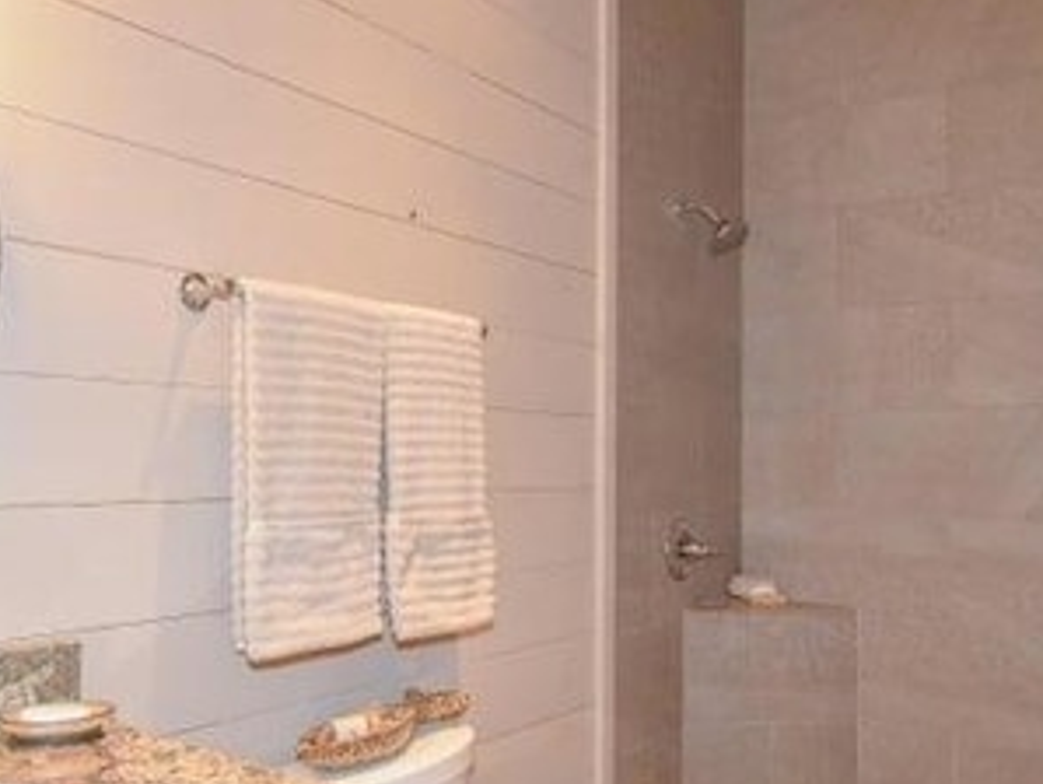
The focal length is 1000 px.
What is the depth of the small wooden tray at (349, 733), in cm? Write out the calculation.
Edge pixels: (296, 754), (416, 725)
Real span ≈ 18.3 cm
Apparent span = sqrt((416 - 296)^2 + (754 - 725)^2) = 123 px
Distance = focal length * real span / apparent span = 1000 * 18.3 / 123 = 148.8 cm
